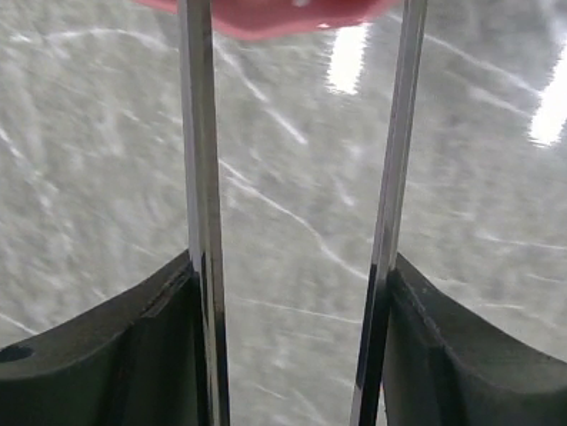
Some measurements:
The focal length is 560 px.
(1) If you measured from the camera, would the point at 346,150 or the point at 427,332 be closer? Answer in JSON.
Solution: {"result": "point at 427,332"}
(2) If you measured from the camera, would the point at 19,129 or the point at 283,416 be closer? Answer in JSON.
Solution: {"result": "point at 19,129"}
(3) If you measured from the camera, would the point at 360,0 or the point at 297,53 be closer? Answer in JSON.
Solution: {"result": "point at 360,0"}
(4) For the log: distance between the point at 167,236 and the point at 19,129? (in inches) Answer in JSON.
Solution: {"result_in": 4.1}
